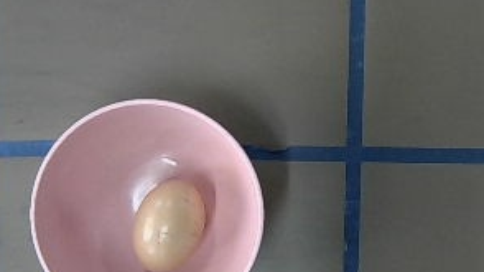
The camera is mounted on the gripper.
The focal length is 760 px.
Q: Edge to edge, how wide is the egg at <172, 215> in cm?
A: 4.4
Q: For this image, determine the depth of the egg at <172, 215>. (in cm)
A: 45.3
